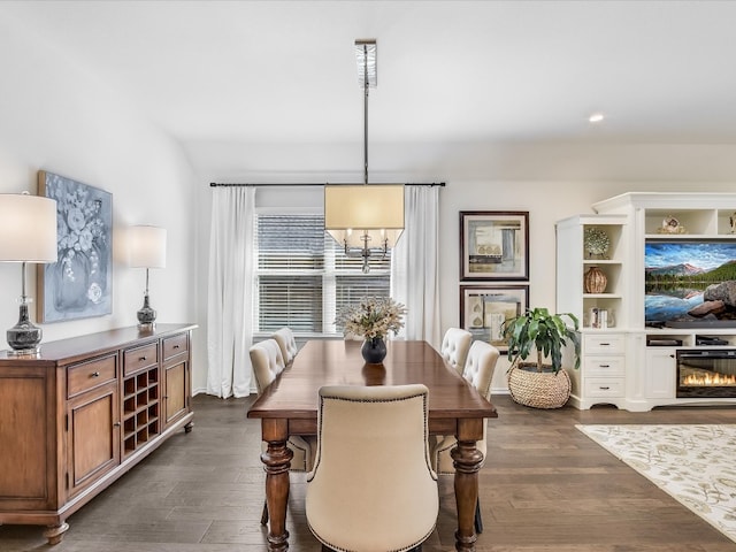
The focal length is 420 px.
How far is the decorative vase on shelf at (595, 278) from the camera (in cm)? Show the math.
Edge pixels: (595, 266), (595, 294)
Real span ≈ 30.3 cm
Span in the image = 294 − 266 = 28 px
Depth = focal length × real span ÷ span in the image = 420 × 30.3 ÷ 28 = 454.5 cm
